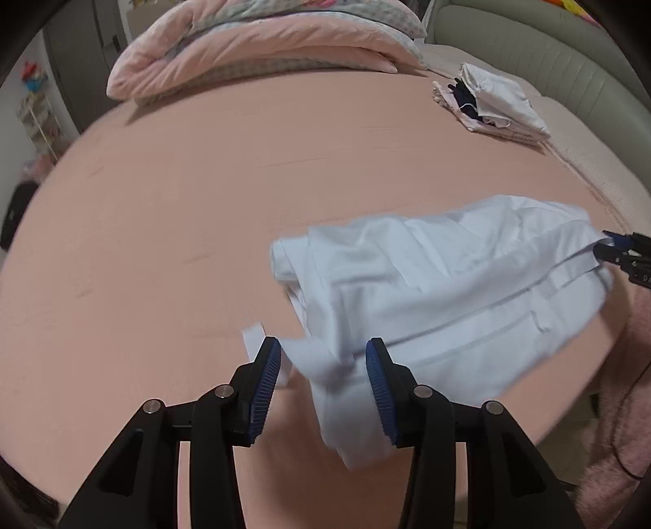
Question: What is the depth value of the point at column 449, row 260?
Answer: About 15.3 centimeters.

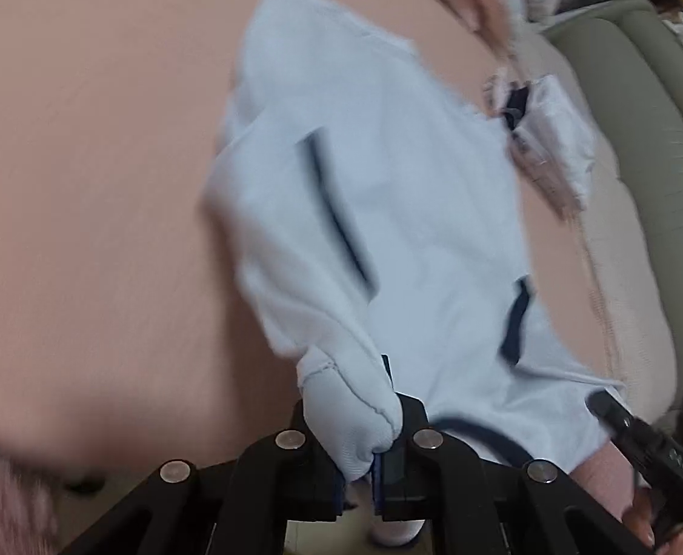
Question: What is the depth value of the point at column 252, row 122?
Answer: About 22.3 centimeters.

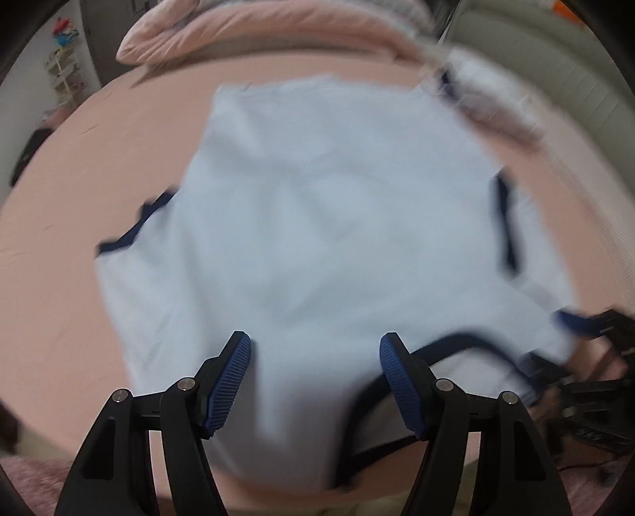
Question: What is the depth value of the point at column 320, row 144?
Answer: About 23.6 centimeters.

